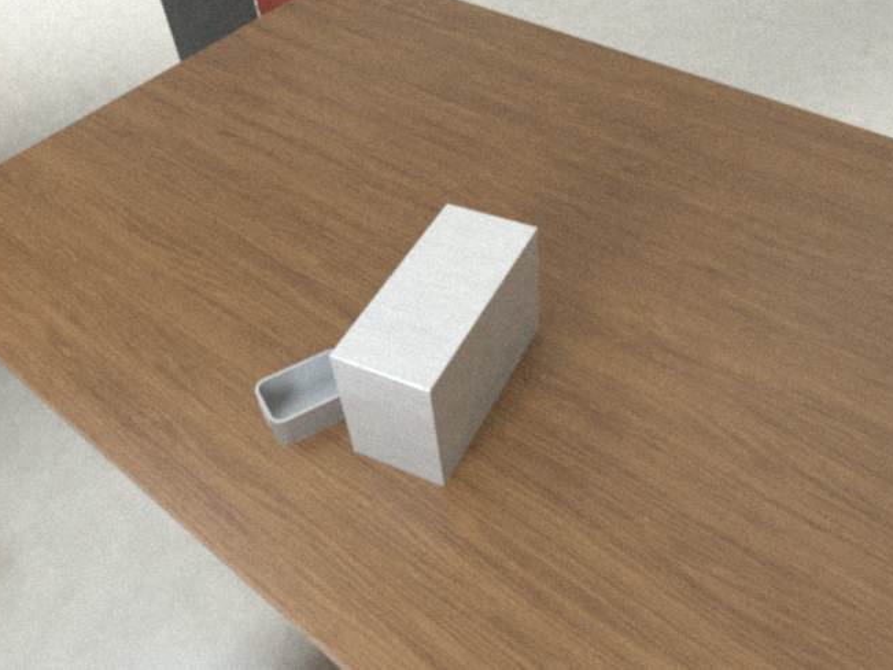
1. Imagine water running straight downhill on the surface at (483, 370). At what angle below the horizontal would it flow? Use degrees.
90°
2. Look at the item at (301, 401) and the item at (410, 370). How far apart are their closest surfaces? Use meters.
0.020 m
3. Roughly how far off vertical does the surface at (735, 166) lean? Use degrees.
90°
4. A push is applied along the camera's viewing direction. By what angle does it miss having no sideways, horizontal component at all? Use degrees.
43°
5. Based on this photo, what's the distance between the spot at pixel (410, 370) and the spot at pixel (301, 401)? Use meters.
0.217 m
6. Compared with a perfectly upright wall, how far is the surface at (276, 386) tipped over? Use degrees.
0°
